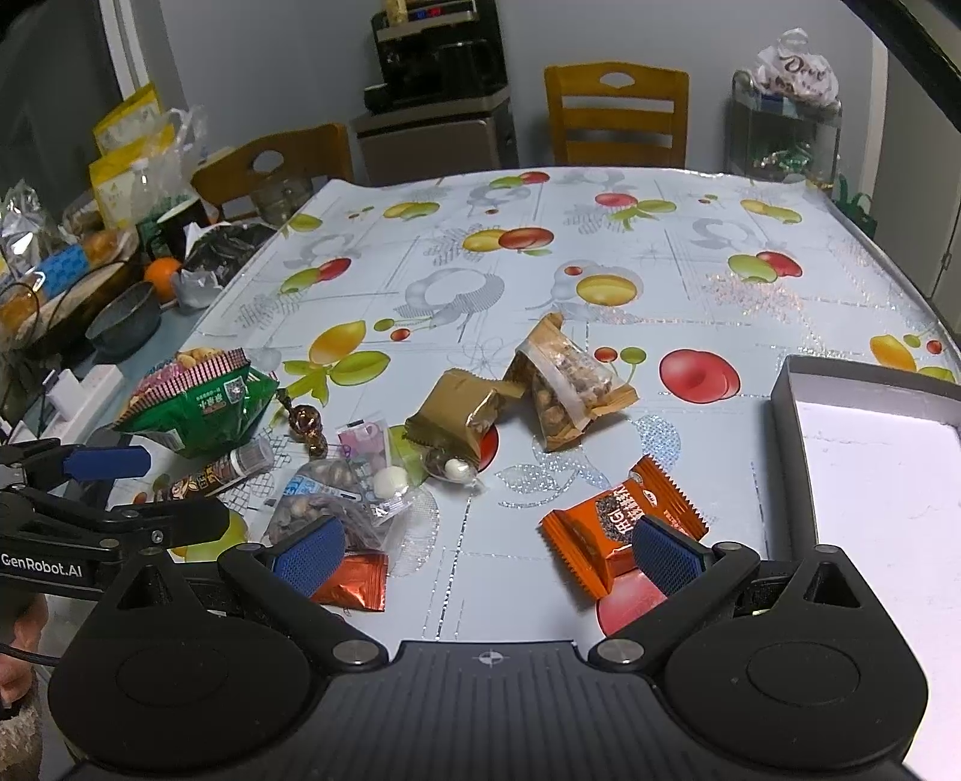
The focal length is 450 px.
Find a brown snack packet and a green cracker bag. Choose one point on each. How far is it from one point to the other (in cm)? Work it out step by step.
Brown snack packet: at (572, 388), depth ≈ 25.7 cm
Green cracker bag: at (202, 410), depth ≈ 24.9 cm
Difference in the image plane ≈ 23.5 cm
Depth difference = 25.7 − 24.9 = 0.8 cm
Total distance = √(difference in the image plane² + depth difference²) = √(23.5² + 0.8²) = 23.5 cm
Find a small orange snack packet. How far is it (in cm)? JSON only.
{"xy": [592, 532], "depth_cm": 21.1}
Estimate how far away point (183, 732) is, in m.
0.03
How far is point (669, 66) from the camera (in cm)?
101.0
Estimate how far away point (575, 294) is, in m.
0.38
